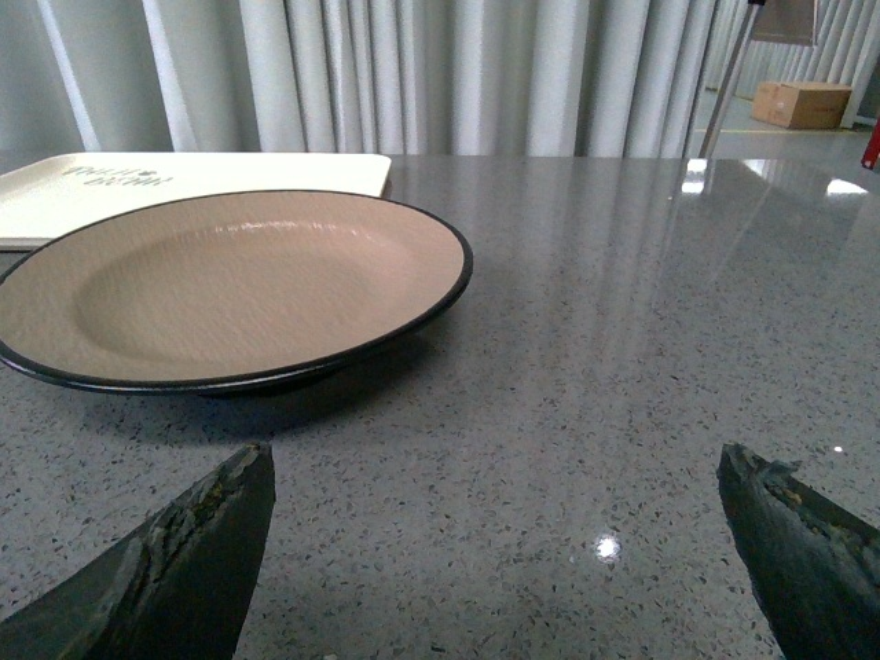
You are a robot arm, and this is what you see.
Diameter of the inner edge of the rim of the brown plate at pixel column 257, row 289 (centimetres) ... 20.6
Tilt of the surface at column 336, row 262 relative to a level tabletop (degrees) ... 13
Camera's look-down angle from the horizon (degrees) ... 30
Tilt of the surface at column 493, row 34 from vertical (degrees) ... 1
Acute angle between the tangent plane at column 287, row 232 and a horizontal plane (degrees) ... 32
